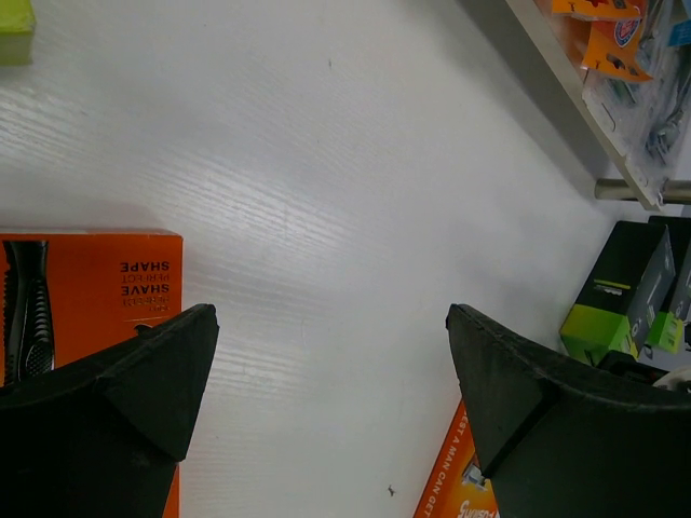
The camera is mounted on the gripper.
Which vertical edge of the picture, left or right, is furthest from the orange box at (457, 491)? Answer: left
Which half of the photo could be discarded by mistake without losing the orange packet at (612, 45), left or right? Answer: left
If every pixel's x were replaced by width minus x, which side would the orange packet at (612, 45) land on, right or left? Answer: left
